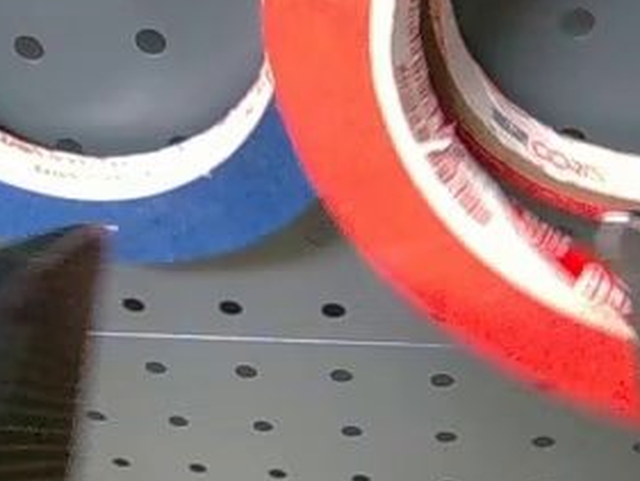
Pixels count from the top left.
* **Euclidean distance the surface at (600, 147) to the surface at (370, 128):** 4.7 cm
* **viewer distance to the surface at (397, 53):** 12.4 cm
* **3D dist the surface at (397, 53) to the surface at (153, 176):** 6.2 cm
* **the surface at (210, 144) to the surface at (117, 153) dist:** 2.3 cm
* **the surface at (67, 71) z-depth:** 16.3 cm
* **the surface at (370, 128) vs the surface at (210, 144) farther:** the surface at (210, 144)
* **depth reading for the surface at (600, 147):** 15.5 cm
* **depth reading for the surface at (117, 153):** 17.4 cm
